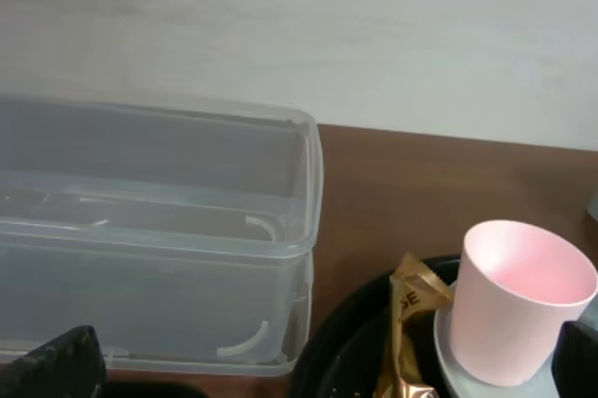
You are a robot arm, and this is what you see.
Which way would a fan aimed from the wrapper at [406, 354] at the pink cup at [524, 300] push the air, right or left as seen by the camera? right
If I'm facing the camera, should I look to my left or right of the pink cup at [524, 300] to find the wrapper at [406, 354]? right
